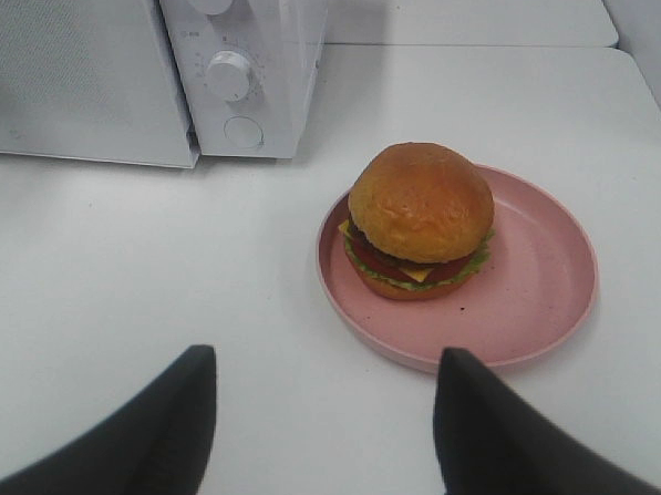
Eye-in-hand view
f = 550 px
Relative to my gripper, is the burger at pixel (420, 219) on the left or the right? Right.
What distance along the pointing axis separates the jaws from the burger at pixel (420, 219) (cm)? 24.3 cm.
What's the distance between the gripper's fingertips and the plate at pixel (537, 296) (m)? 0.324 m.
